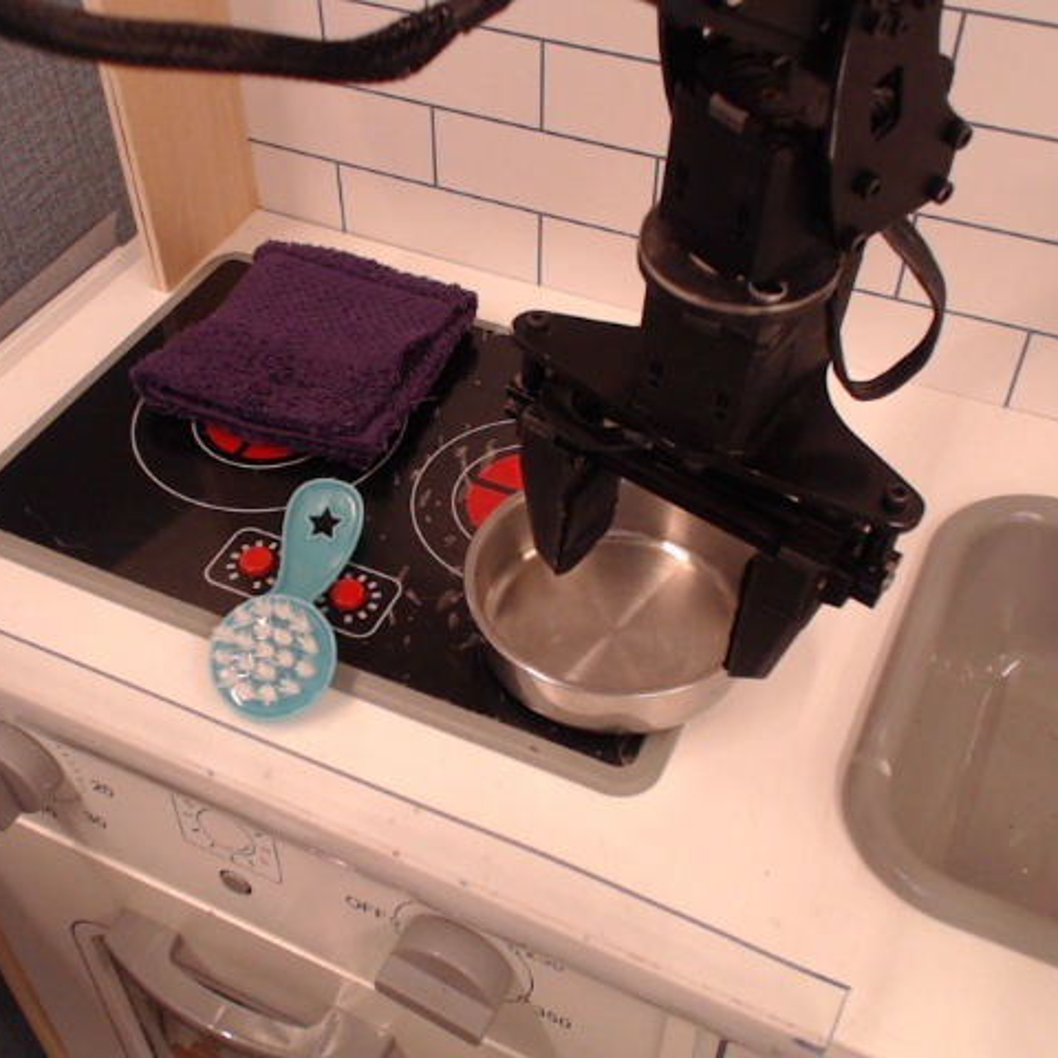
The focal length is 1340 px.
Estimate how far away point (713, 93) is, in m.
0.236
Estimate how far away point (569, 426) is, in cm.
31.6
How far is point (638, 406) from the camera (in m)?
0.294
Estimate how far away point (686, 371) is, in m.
0.278
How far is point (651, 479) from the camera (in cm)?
31.5
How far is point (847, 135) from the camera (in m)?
0.222
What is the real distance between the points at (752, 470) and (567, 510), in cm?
5.9
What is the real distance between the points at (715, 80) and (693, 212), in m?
0.025
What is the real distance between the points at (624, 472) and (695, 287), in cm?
7.4
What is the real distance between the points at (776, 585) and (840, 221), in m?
0.088
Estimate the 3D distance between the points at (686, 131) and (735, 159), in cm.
1.2
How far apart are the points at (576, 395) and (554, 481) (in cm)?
2.2
